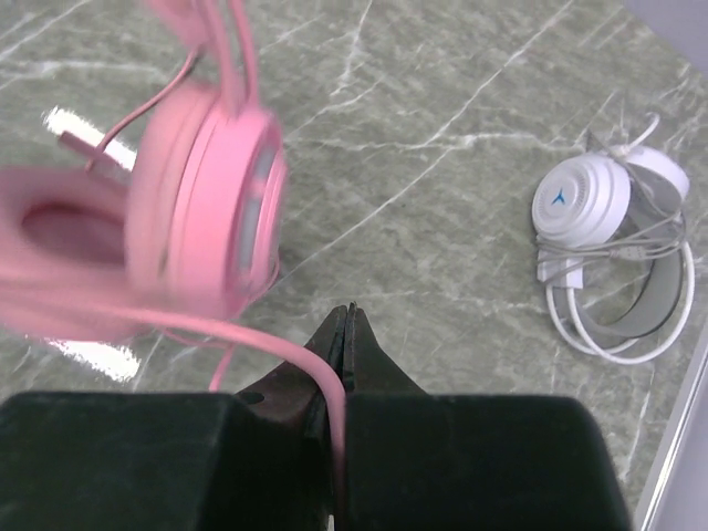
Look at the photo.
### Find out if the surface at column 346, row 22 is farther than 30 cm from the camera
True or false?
True.

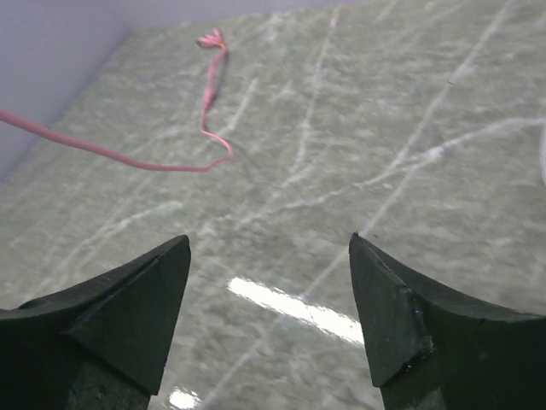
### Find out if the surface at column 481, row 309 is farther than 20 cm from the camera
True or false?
False.

